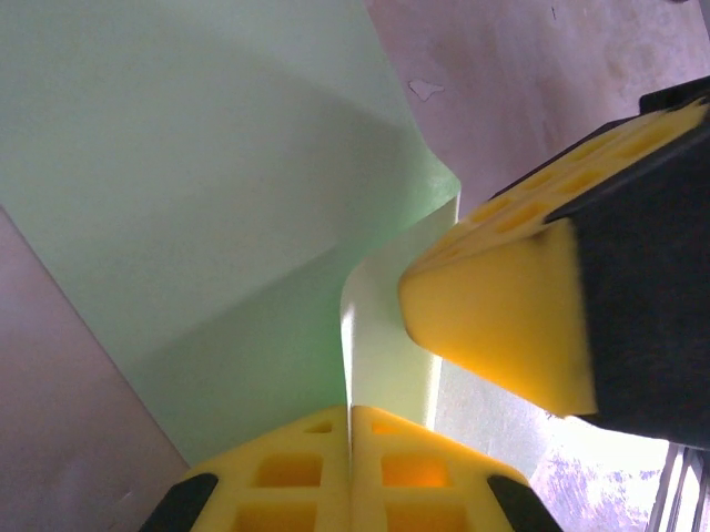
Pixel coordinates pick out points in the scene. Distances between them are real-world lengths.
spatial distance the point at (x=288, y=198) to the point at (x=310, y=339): 0.032 meters.
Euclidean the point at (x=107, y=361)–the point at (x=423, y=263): 0.062 meters.
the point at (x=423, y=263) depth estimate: 0.093 meters.
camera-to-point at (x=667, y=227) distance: 0.062 meters.
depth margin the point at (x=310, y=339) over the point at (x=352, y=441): 0.023 meters.
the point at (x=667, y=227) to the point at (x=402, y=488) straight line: 0.053 meters.
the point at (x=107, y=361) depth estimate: 0.072 meters.
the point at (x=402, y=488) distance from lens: 0.061 meters.
